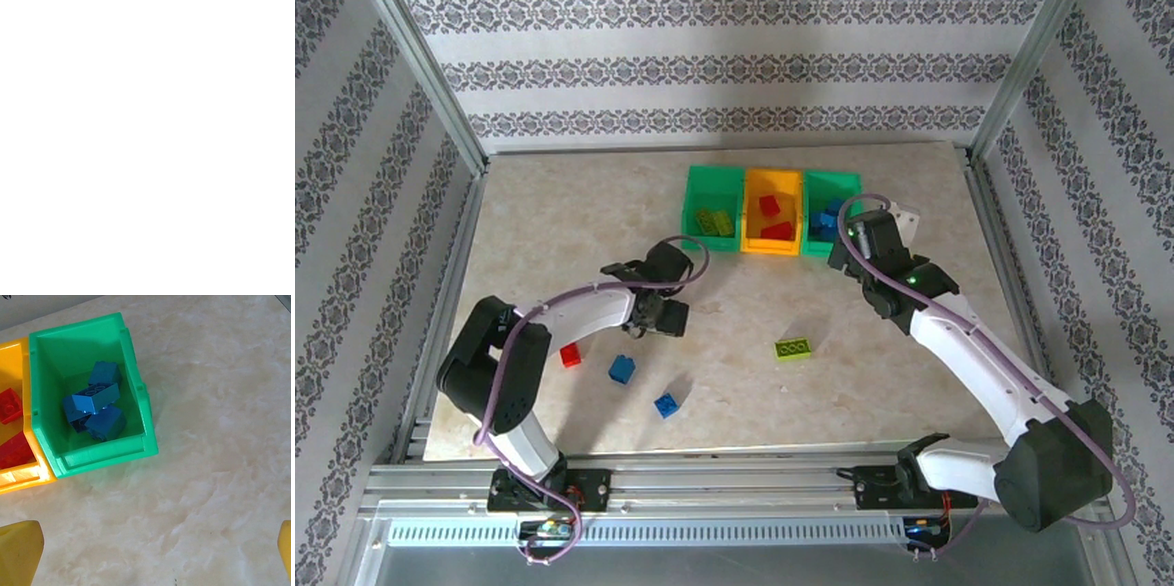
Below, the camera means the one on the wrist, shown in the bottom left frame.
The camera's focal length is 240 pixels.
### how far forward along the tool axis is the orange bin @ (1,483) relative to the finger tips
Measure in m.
approximately 0.154 m

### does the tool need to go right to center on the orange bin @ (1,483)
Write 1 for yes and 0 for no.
0

